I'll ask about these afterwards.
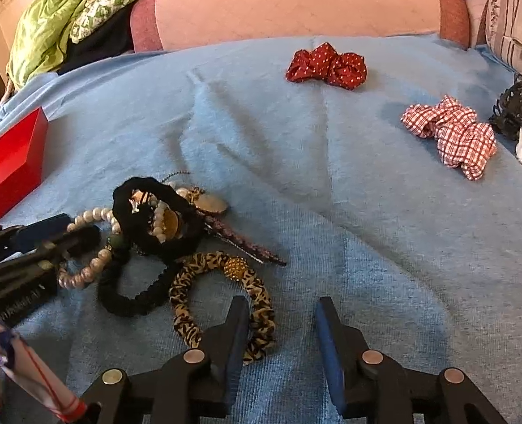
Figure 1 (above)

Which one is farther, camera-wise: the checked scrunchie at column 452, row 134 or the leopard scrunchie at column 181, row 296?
checked scrunchie
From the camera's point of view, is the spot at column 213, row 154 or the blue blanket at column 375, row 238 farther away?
spot at column 213, row 154
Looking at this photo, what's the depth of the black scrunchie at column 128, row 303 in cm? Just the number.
13.1
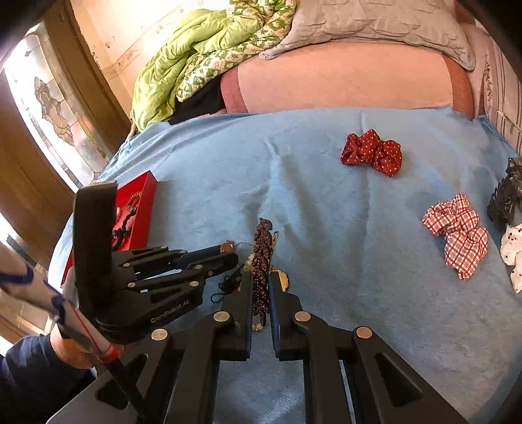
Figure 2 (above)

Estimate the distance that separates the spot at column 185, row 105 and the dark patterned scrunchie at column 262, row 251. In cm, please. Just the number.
74.8
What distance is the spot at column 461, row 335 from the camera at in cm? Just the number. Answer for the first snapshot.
9.8
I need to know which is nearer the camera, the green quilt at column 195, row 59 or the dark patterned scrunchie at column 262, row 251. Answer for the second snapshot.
dark patterned scrunchie
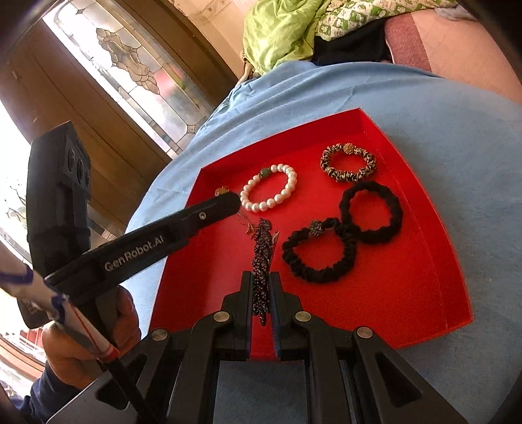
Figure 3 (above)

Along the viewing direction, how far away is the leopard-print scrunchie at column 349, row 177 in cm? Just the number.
16.8
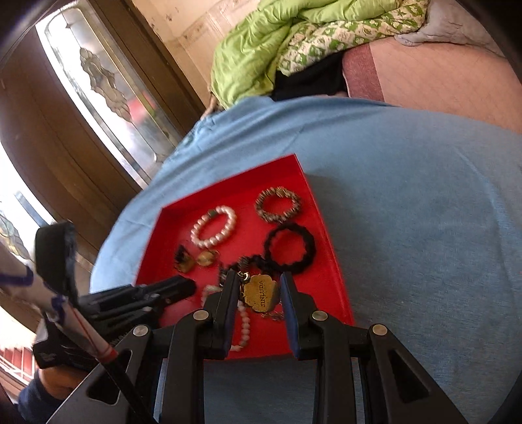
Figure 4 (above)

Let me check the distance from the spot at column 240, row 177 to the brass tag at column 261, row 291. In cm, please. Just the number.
20.3
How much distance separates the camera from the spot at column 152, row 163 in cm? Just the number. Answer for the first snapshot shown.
22.6
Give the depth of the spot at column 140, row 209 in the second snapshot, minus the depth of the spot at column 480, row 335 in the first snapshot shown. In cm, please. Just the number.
20.8
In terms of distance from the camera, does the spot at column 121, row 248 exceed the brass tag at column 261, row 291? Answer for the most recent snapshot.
yes
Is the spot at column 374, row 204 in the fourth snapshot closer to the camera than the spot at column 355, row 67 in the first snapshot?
yes
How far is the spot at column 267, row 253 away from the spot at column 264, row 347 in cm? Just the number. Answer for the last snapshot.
9.1
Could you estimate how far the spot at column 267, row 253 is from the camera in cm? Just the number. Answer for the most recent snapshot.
19.6
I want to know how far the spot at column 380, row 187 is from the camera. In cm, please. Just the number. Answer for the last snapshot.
20.4
